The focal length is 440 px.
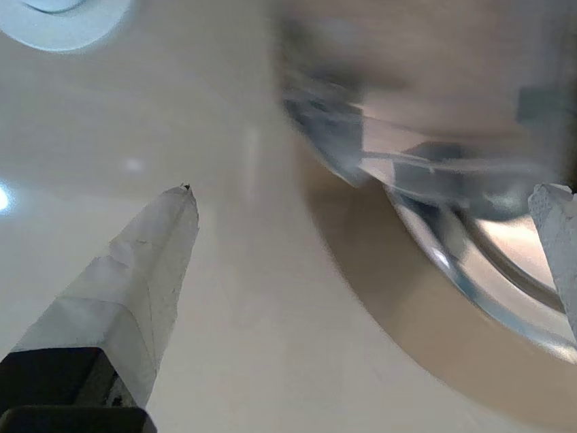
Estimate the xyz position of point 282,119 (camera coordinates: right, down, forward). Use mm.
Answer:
(-2, -35, 163)

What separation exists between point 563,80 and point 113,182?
0.168 m

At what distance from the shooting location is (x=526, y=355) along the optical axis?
0.165m

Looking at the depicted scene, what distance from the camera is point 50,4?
0.512 ft

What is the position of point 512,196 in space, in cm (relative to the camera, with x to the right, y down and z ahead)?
(8.4, -0.8, 15.8)

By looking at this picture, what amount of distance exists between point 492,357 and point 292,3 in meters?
0.153

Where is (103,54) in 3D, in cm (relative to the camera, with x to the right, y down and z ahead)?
(-6.6, -5.8, 16.5)

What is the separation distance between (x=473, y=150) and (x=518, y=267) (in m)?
0.048

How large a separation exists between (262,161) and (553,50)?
11.3cm

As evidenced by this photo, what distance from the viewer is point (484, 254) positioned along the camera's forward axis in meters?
0.159

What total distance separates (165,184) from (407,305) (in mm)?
102

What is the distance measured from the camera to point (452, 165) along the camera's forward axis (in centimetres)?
15.8

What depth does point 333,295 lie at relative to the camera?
16.8 centimetres

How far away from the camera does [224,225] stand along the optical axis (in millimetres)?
168

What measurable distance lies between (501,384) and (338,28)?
149mm

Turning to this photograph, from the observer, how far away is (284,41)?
0.523 feet

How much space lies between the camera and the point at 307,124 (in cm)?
16.3

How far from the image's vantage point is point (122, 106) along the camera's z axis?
0.545ft
